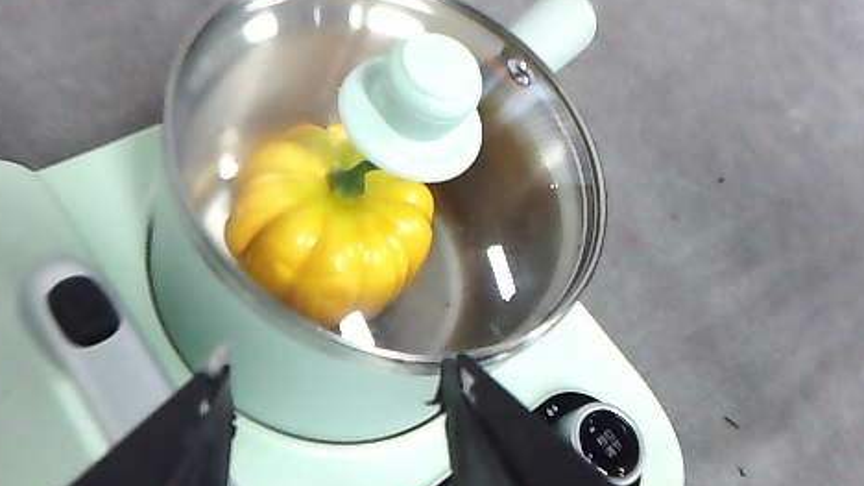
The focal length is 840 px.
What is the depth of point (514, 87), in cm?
32.3
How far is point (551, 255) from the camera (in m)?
0.299
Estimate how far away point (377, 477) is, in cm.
31.7
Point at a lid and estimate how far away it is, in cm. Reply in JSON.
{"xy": [383, 165], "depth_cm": 26.1}
